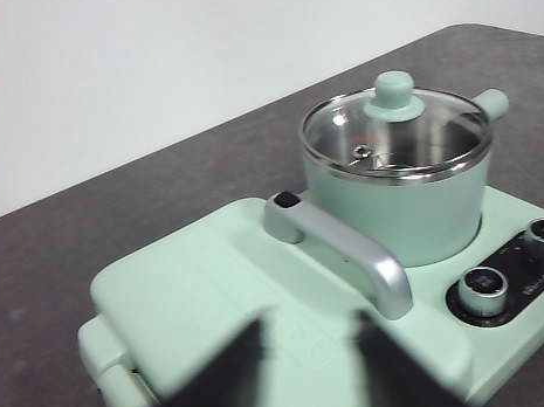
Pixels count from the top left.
After a left-right flip of the image, is the knob at (483,285) to the left or right of the chrome handle at (294,219)?
left
If this shot were printed on clear film and looked at from the front, would the chrome handle at (294,219) appear on the left or right of the mint-green small steamer at (398,152)?
left
Which side of the knob at (483,285), right or left from the camera's view, is nearer to the mint-green small steamer at (398,152) for a hand to reach in?
left
